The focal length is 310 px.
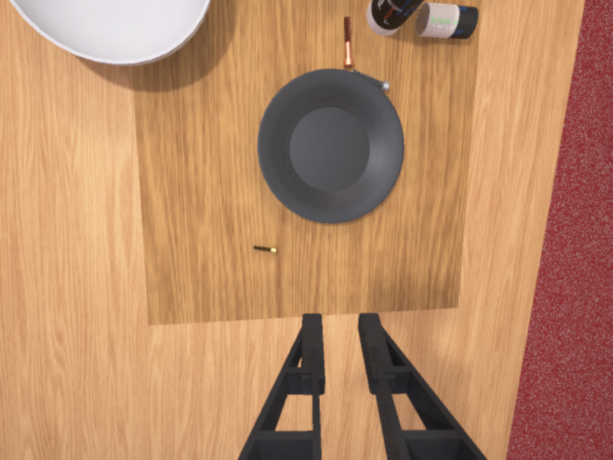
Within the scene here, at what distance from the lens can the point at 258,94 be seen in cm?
36.6

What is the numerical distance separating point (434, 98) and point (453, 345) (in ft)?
1.132

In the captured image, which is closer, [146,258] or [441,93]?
[146,258]

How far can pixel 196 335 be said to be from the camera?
1.301 feet

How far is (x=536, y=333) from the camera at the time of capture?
5.018 feet

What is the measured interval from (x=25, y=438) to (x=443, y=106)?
0.663 meters

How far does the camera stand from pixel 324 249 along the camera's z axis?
40.5 centimetres

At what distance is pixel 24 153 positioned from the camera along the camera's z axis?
1.113ft

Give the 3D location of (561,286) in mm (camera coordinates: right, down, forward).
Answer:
(1232, 270, 1513)

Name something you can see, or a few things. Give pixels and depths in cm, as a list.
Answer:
- battery [446,20]: 35.7 cm
- bolt [267,249]: 38.6 cm
- plate [330,146]: 38.4 cm

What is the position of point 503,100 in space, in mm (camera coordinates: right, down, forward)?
(261, -172, 416)

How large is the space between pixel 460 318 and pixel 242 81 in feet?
1.410

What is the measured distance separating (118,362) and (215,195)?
0.239 metres

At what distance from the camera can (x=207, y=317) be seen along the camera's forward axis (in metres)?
0.394

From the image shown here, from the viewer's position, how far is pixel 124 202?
362mm

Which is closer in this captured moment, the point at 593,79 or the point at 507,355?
the point at 507,355

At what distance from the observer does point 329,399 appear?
43.8 centimetres

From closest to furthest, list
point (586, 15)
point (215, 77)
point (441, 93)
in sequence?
point (215, 77) → point (441, 93) → point (586, 15)
